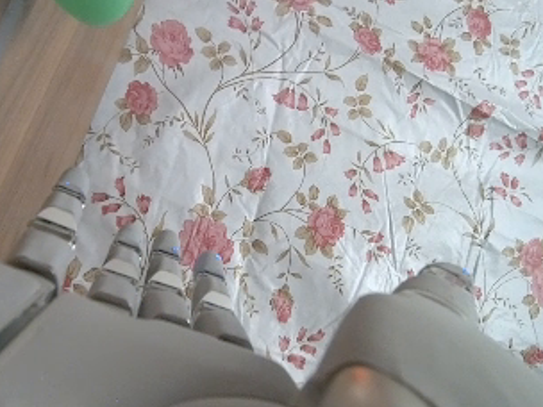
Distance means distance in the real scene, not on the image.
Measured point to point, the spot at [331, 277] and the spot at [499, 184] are 0.34 meters apart.
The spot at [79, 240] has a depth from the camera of 0.48 meters.
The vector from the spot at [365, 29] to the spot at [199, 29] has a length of 0.27 meters.
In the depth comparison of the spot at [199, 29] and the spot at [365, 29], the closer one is the spot at [199, 29].
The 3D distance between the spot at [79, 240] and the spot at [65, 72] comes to 0.21 meters.
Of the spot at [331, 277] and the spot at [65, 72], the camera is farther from the spot at [331, 277].
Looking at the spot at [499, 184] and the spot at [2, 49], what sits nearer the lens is the spot at [2, 49].
